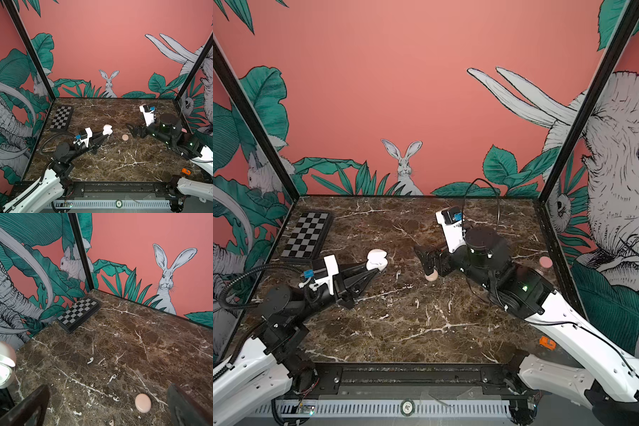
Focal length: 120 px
Tell me how far it is between the pink round puck at pixel [142, 403] and the surface at [134, 384].
0.064 meters
Tell me how far into the scene the pink round puck at pixel [142, 403] sits, measured from the camera.
0.366 meters
what depth is the surface at [119, 253] at
0.652 meters
The surface at [138, 262] is it farther from camera than the surface at [134, 384]? Write 1 for yes and 0 for no.
1
please estimate depth for the surface at [190, 410]
0.066 meters
What's the depth to the surface at [171, 238]?
0.471 meters
What's the depth of the surface at [168, 267] in this frame?
0.534 meters
